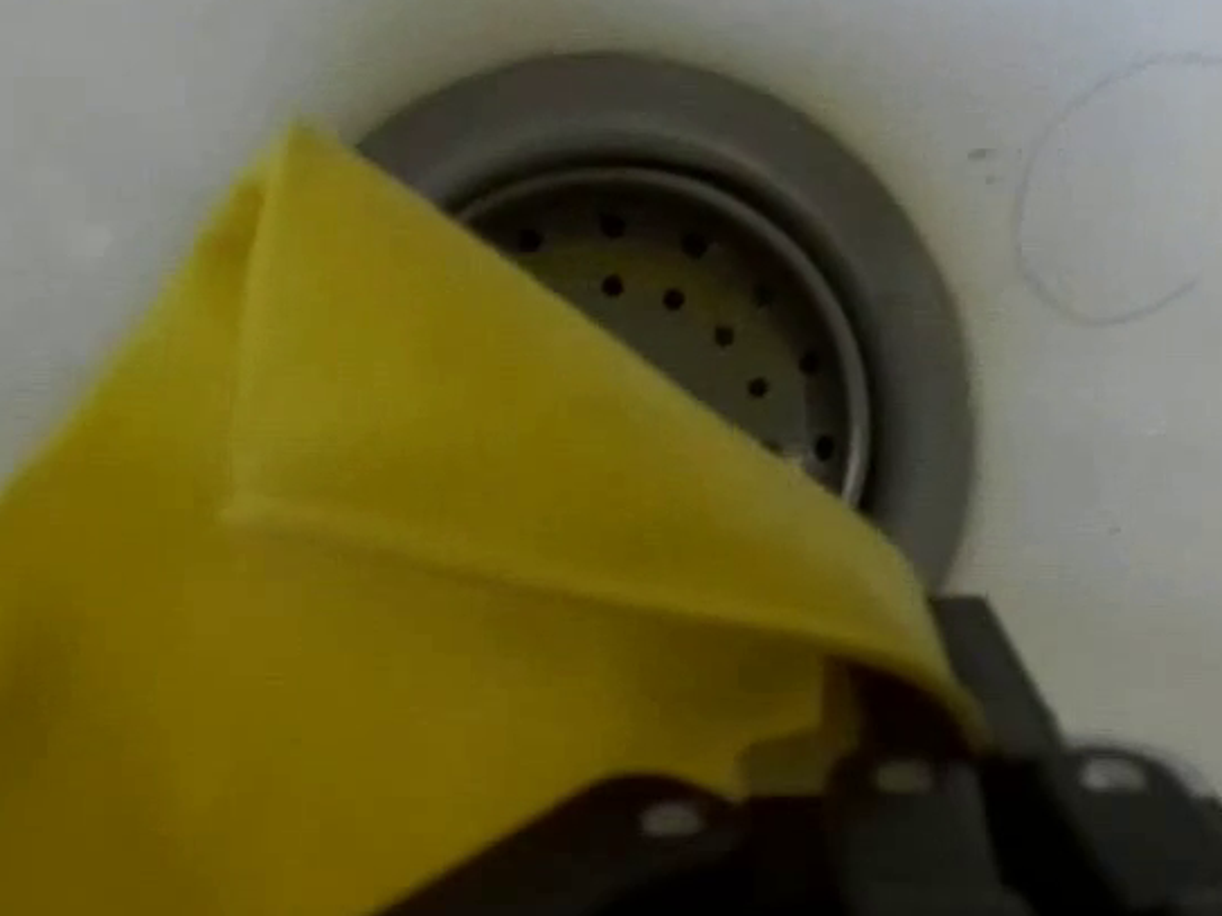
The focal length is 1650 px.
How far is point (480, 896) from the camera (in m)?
0.111
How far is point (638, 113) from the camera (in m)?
0.243
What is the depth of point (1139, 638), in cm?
25.8
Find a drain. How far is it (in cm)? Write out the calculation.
Location: (644, 181)
Edges: (500, 71), (970, 427)
Span in pixels = √((970 − 500)² + (427 − 71)²) = 590 px
Real span ≈ 8.9 cm
Depth = focal length × real span ÷ span in pixels = 1650 × 8.9 ÷ 590 = 24.9 cm
